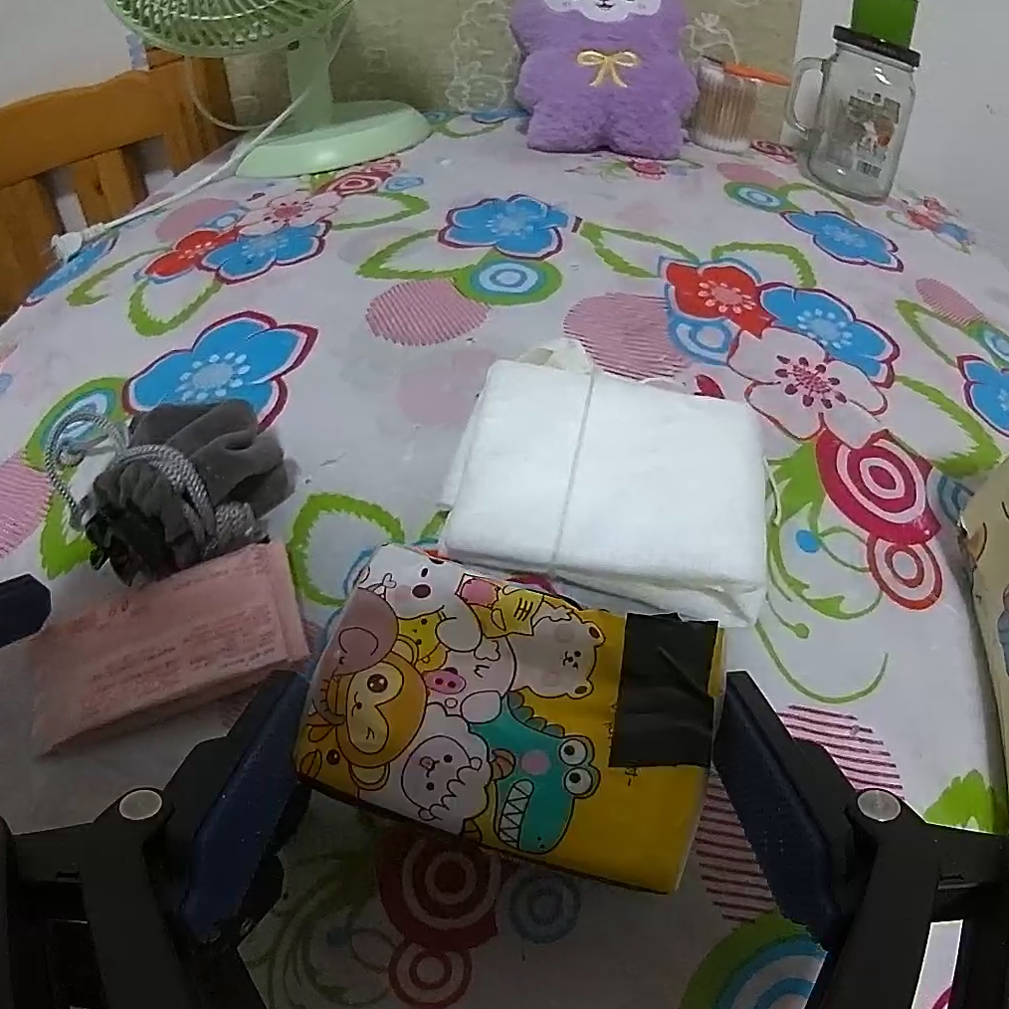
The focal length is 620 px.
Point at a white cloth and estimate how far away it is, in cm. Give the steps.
Pixel: (571, 477)
Opposite edges: (459, 452), (765, 521)
Size in the image = √((765 − 459)² + (521 − 452)²) = 314 px
True size ≈ 8.4 cm
Distance = focal length × true size ÷ size in the image = 620 × 8.4 ÷ 314 = 16.6 cm
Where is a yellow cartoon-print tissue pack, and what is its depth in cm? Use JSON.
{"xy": [526, 723], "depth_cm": 10.1}
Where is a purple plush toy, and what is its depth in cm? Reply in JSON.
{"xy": [599, 18], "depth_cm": 33.7}
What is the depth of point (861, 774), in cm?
12.6
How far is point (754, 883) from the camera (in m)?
0.112
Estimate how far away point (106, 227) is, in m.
0.346
